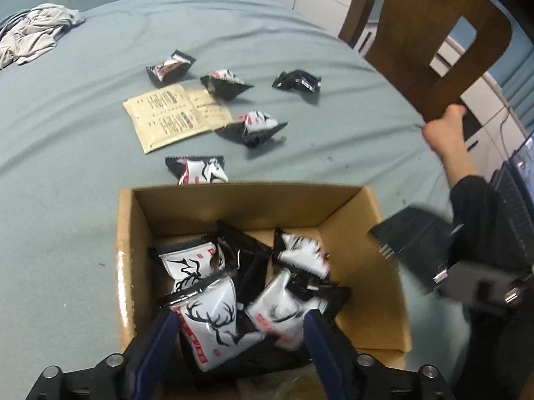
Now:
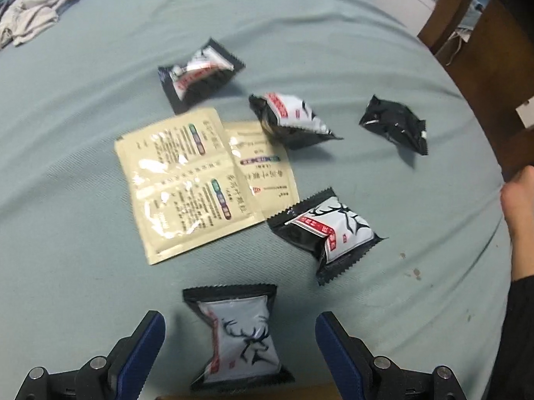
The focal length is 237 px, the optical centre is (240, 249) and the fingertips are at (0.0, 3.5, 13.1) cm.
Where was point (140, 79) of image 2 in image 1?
[133, 75]
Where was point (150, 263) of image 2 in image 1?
[145, 152]
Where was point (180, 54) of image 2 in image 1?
[158, 61]
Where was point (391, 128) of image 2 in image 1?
[293, 83]
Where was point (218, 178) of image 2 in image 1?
[184, 111]
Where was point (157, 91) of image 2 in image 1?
[145, 80]
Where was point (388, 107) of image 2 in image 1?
[290, 73]
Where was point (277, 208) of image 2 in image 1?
[219, 124]
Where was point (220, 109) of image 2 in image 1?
[184, 85]
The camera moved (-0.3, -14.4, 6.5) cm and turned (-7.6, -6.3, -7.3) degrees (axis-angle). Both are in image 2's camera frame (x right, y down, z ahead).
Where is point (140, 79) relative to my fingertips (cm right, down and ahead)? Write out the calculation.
Match in image 1: (133, 75)
Lens distortion: too large to triangulate
Depth ≈ 15.5 cm
Right of the camera ≈ -8.9 cm
Down from the camera ≈ -14.9 cm
From the fingertips = (right, down, depth) − fingertips = (-8.9, -14.9, 15.5) − (0.0, 3.5, 13.1) = (-8.9, -18.4, 2.4) cm
Would the fingertips close on that exact spot? no
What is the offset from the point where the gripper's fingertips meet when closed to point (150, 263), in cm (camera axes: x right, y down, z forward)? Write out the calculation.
Match in image 1: (145, 152)
Lens distortion: too large to triangulate
Depth ≈ 13.8 cm
Right of the camera ≈ -5.5 cm
Down from the camera ≈ 0.9 cm
From the fingertips = (right, down, depth) − fingertips = (-5.5, 0.9, 13.8) − (0.0, 3.5, 13.1) = (-5.5, -2.6, 0.7) cm
Would the fingertips close on that exact spot? no
